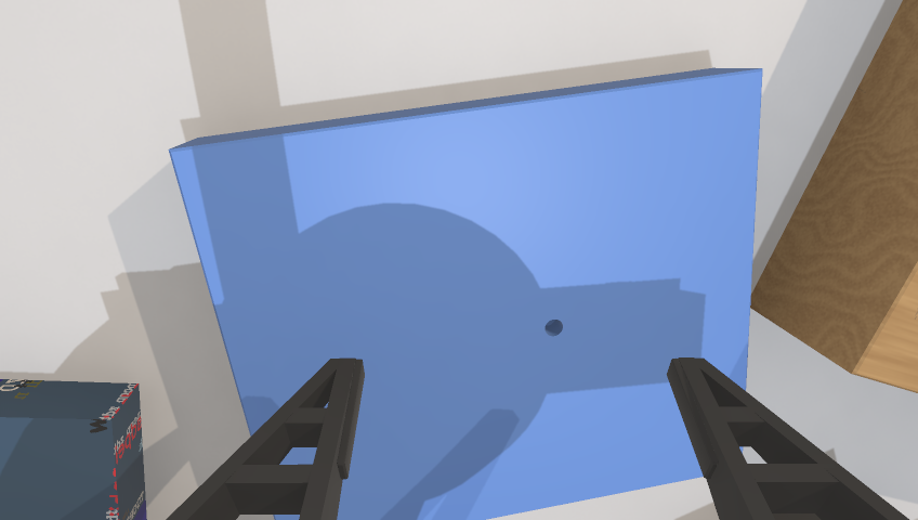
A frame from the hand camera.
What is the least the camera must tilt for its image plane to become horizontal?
About 20°.

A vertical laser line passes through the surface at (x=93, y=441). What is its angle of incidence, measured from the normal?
About 0°.

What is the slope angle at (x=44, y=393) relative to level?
About 90°.

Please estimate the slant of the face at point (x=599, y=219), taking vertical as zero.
About 90°.

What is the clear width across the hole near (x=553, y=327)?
About 4mm.

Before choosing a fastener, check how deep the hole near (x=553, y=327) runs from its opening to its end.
About 5mm.

